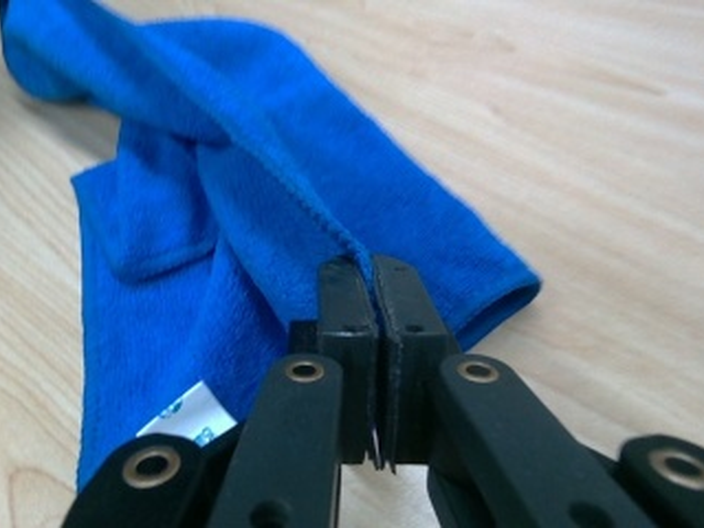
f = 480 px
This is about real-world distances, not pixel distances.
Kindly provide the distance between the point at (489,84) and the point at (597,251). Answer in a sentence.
I'd say 11 cm.
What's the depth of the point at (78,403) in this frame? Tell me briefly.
Somewhere near 15 cm.
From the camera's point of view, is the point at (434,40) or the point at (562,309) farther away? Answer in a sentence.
My answer is the point at (434,40).
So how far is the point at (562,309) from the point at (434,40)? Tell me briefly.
About 17 cm, straight-line.
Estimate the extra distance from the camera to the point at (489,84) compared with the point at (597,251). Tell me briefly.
6 cm farther.
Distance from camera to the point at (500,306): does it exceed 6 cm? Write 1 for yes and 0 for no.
1
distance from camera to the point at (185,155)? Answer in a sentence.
Its depth is about 20 cm.
